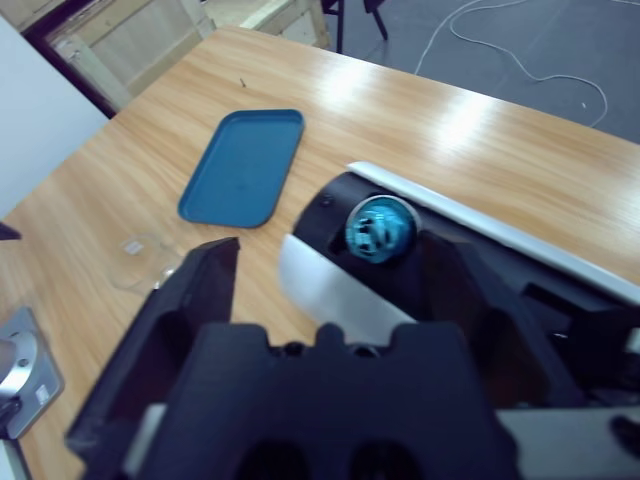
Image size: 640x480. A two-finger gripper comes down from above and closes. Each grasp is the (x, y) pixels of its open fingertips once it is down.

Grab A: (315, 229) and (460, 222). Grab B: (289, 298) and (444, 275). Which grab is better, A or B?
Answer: A

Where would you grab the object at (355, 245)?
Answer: [[313, 243], [462, 226]]

